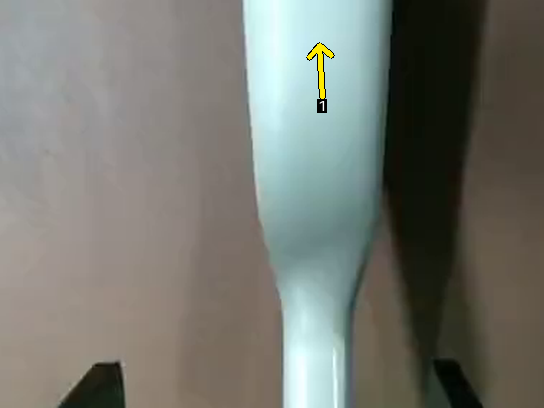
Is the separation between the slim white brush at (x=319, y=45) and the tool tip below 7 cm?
nope

